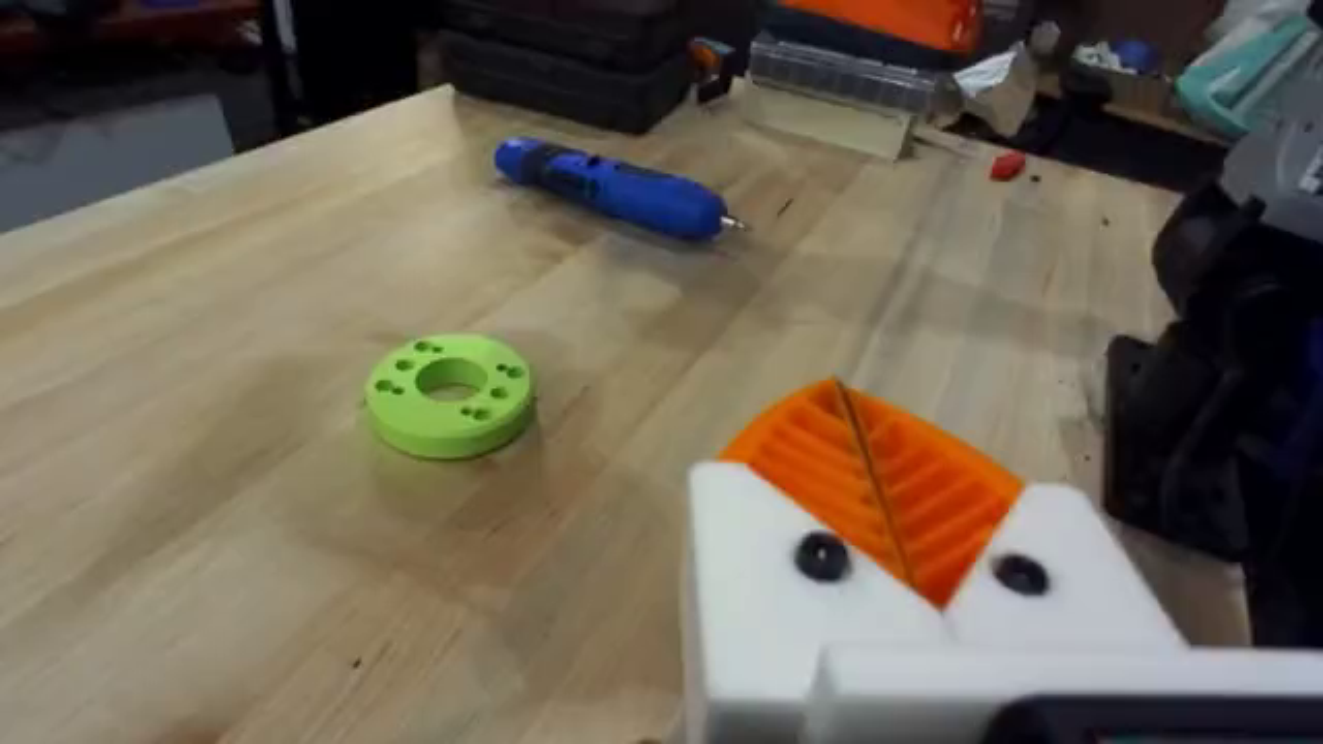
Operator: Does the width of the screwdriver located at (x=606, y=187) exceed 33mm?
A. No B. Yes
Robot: B. Yes
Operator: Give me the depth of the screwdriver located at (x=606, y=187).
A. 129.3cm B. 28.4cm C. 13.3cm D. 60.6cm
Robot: D. 60.6cm
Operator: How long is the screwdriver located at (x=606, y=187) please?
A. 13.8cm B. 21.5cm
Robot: B. 21.5cm
